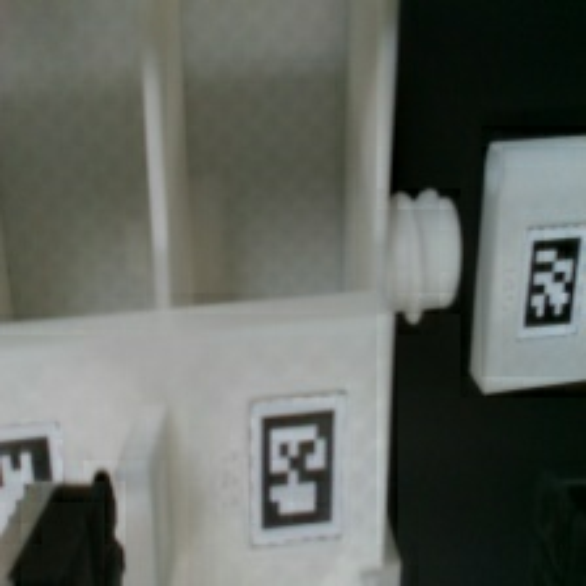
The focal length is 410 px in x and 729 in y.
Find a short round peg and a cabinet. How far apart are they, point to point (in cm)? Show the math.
Short round peg: at (419, 255), depth ≈ 13.1 cm
Cabinet: at (236, 341), depth ≈ 11.9 cm
Difference across the image ≈ 5.8 cm
Depth difference = 13.1 - 11.9 = 1.2 cm
Distance = sqrt(difference across the image^2 + depth difference^2) = sqrt(5.8^2 + 1.2^2) = 5.9 cm
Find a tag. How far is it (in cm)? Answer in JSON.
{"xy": [296, 472], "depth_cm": 12.7}
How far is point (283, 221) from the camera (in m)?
0.160
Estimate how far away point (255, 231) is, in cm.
16.0
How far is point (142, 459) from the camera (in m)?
0.107
